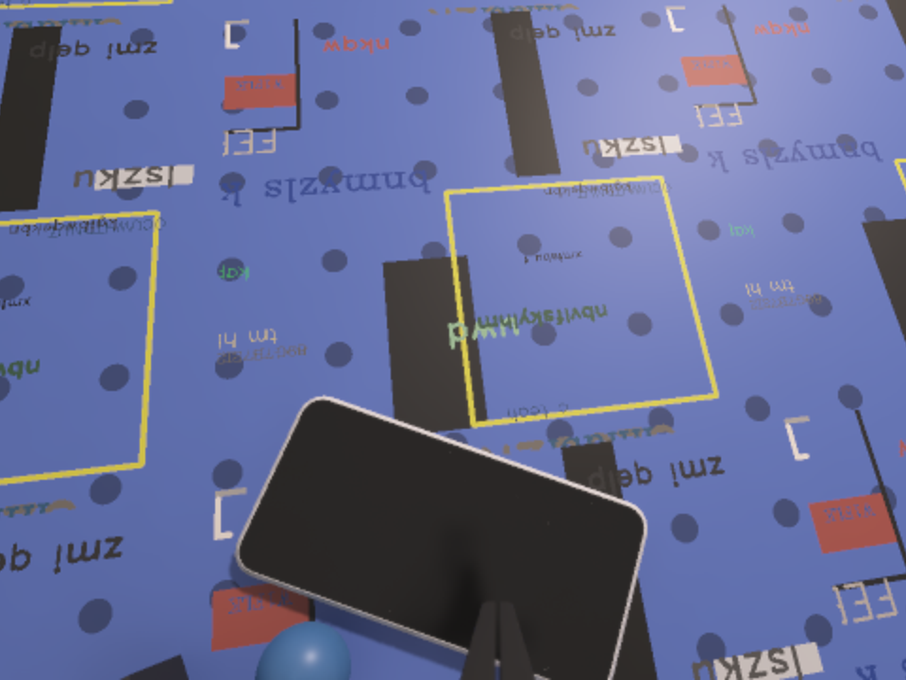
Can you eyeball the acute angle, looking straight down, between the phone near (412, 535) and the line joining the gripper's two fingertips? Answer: 19°
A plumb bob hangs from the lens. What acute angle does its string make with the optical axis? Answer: 19°
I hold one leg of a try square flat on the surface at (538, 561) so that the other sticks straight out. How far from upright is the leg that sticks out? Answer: 0°
